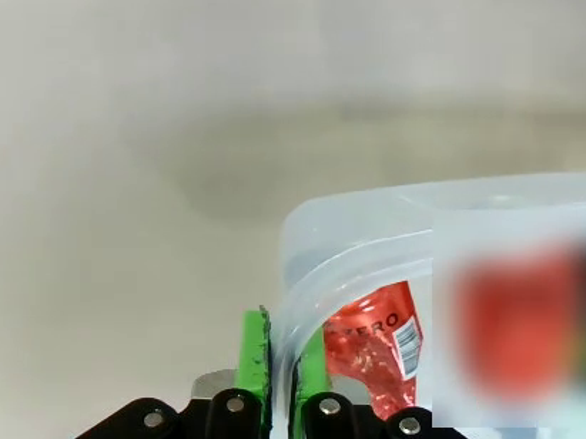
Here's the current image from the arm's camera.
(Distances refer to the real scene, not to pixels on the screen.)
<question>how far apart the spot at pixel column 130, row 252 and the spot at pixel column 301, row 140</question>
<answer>0.153 metres.</answer>
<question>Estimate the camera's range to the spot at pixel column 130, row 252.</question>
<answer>0.377 metres.</answer>
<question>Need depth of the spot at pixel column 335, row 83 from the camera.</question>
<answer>0.355 metres.</answer>
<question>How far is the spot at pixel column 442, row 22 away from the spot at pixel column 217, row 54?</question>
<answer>0.164 metres.</answer>
